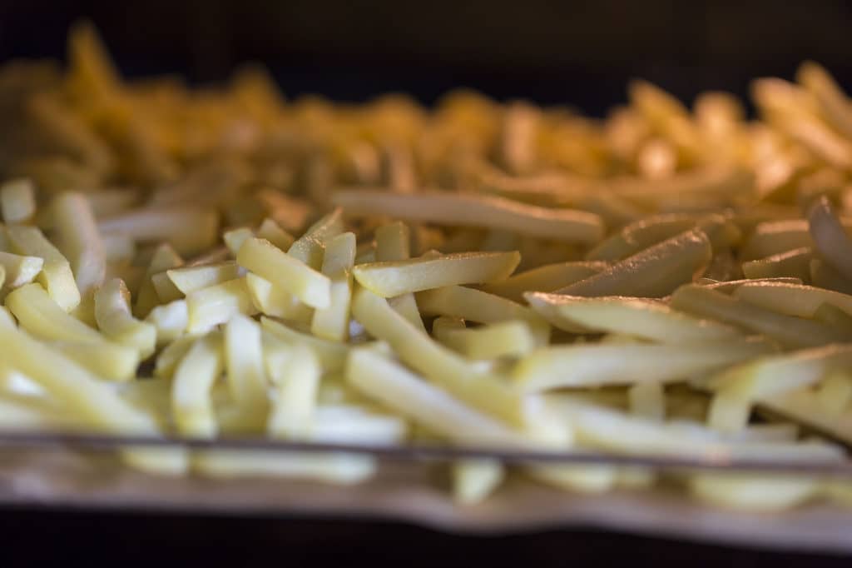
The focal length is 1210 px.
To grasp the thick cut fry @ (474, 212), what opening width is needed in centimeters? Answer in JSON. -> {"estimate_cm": 0.9}
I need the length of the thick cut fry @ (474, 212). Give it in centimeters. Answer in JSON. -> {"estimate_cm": 8.2}
